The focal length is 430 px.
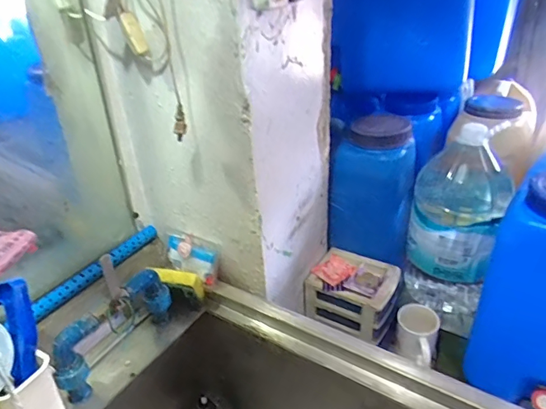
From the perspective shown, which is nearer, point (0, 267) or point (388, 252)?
point (0, 267)

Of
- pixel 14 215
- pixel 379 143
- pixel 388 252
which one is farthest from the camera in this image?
pixel 388 252

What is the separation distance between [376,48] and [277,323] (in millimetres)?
684

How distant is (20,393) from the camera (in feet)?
1.69

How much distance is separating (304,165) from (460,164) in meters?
0.39

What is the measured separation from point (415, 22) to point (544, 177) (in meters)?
0.43

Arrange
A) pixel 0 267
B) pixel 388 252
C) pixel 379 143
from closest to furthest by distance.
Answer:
1. pixel 0 267
2. pixel 379 143
3. pixel 388 252

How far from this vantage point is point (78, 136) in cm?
84.2

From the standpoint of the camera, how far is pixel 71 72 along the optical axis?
2.507ft

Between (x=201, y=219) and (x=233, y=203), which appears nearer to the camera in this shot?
(x=233, y=203)

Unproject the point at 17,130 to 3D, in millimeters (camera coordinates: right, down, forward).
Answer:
(-1109, -321, 1850)

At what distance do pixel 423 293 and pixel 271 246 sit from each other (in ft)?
1.78

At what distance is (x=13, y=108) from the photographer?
1.93 meters

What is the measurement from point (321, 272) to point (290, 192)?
0.25 meters

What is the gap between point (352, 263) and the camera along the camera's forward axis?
95.2cm

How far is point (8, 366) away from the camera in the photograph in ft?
1.68

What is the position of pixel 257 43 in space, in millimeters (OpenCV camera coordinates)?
(-21, -209, 553)

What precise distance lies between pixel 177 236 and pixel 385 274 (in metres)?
0.45

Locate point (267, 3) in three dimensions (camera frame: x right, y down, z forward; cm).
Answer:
(-0.7, -24.7, 52.4)

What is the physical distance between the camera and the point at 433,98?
101.1 cm

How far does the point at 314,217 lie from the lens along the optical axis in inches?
34.80

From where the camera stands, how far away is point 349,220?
96.6 cm

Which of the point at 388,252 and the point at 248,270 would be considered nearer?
the point at 248,270
